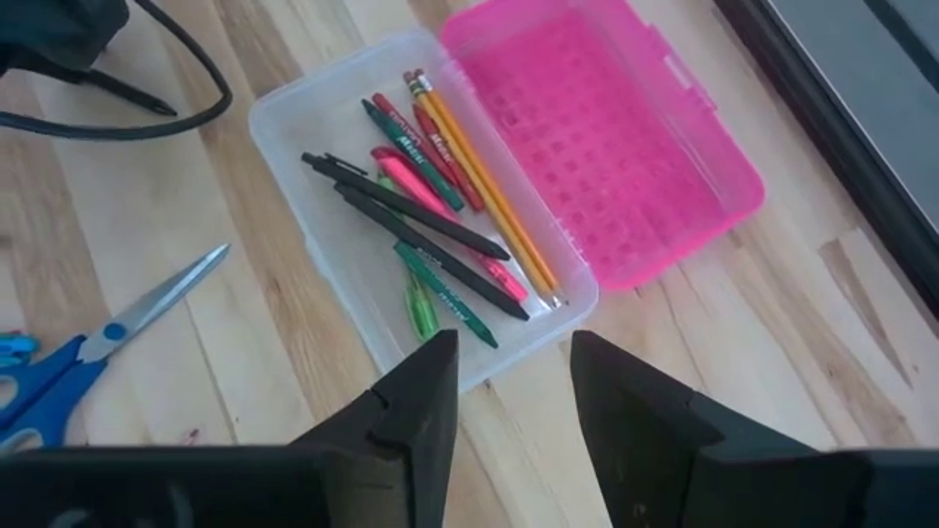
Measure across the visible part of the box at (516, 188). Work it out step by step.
True size ~ 20.7 cm
Endpoints: (419, 29), (590, 308)
Size in the image = sqrt((590 - 419)**2 + (308 - 29)**2) = 327 px
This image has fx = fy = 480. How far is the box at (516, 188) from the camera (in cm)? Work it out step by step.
Depth = focal length * true size / size in the image = 480 * 20.7 / 327 = 30.4 cm
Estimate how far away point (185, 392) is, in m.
0.282
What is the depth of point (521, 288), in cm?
29.9
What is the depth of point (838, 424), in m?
0.305
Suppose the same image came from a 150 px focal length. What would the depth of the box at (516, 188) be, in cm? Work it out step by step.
Depth = focal length * true size / size in the image = 150 * 20.7 / 327 = 9.5 cm
